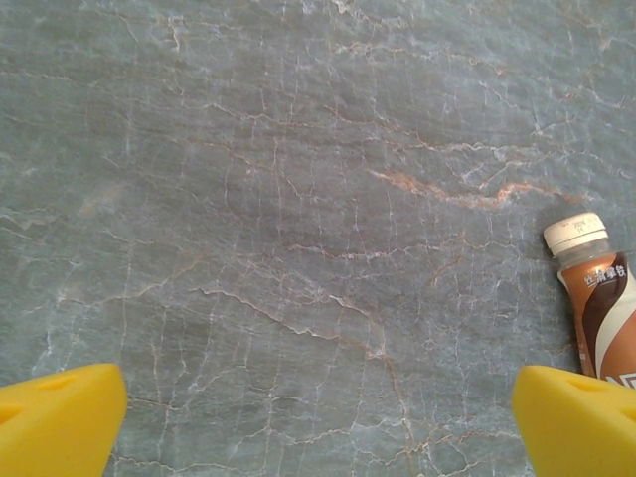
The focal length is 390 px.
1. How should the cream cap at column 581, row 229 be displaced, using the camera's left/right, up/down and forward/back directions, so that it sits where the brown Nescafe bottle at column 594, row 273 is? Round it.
right 0.00 meters; down 0.03 meters; back 0.01 meters
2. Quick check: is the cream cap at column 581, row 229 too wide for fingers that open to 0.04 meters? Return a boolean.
false
